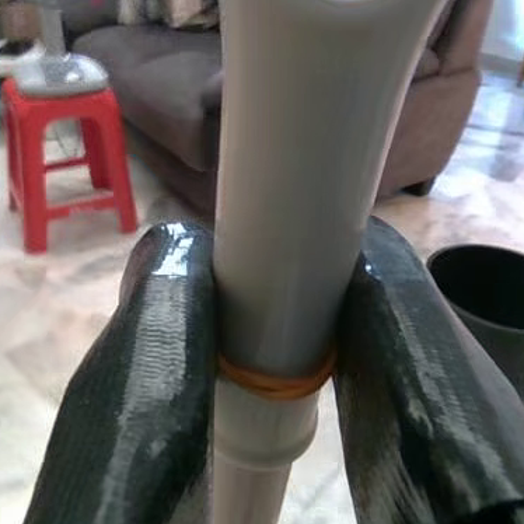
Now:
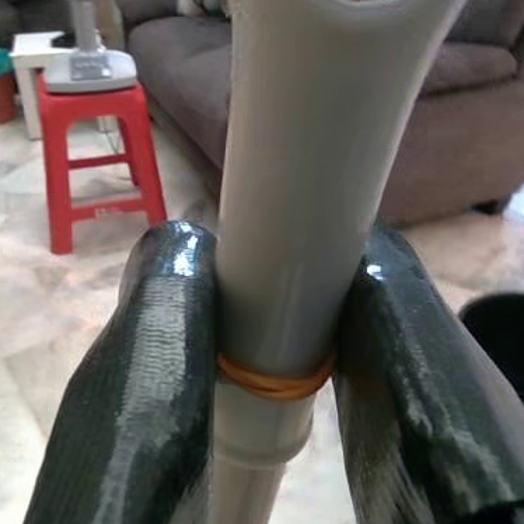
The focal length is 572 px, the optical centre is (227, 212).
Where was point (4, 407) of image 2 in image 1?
[17, 395]
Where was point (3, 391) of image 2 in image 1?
[12, 382]
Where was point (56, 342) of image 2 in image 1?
[54, 334]
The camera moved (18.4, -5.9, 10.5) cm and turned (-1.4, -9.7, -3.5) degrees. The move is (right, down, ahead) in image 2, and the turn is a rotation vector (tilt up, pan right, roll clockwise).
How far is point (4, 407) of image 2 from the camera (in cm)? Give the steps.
Match in image 1: (17, 395)
Lens distortion: small
Corrected for the turn = (17, 395) rotated by (1.4, 9.7, 3.5) degrees = (113, 362)
Disparity in x = 113 - 4 = 109 px
Pixels from centre = 113 - 227 = -114 px
Depth = (focal length * move right - pixels from centre * move ahead) / disparity = (572 * 18.4 - (-114) * 10.5) / 109 = (10524.8 - (-1197)) / 109 = 11721.8 / 109 = 107.5 cm
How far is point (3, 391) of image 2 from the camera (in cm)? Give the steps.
Match in image 1: (12, 382)
Lens distortion: small
Corrected for the turn = (12, 382) rotated by (1.4, 9.7, 3.5) degrees = (109, 349)
Disparity in x = 109 - 3 = 106 px
Pixels from centre = 109 - 227 = -118 px
Depth = (focal length * move right - pixels from centre * move ahead) / disparity = (572 * 18.4 - (-118) * 10.5) / 106 = (10524.8 - (-1239)) / 106 = 11763.8 / 106 = 111.0 cm
